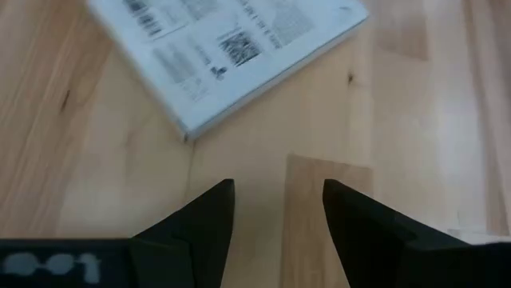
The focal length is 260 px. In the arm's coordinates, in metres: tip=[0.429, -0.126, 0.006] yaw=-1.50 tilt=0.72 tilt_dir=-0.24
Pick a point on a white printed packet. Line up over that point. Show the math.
White printed packet: at (211, 49)
Going straight down, the gripper lands at: (274, 194)
Error right in the picture ≈ -0.033 m
Error up in the picture ≈ 0.056 m
Picture right, in the arm's axes = (cos(yaw), sin(yaw)) = (cos(-1.50), sin(-1.50)) = (0.071, -0.997)
Picture up, in the arm's axes = (-sin(yaw), cos(yaw)) = (0.997, 0.071)
Move = error right · picture right + error up · picture up = -0.033 · (0.071, -0.997) + 0.056 · (0.997, 0.071) = (0.053, 0.037) m
New position = tip + move = (0.429, -0.126) + (0.053, 0.037) = (0.482, -0.089) m
Length of the move = √(0.053² + 0.037²) = 0.065 m
Lined up before moving (within 0.02 m)? 0.065 ≥ 0.02, so no
